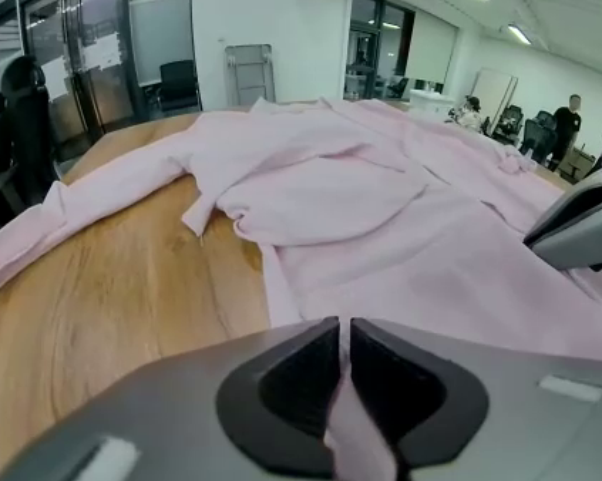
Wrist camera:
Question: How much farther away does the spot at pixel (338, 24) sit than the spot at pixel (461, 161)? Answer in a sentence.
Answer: Depth difference is 7.1 ft.

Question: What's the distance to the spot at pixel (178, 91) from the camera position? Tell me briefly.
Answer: Around 8.1 ft.

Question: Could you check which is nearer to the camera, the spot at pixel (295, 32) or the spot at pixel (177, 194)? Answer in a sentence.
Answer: The spot at pixel (177, 194) is in front.

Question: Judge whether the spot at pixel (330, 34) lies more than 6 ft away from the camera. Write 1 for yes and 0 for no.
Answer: 1

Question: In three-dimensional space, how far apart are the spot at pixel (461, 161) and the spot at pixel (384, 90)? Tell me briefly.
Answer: ~16.5 ft

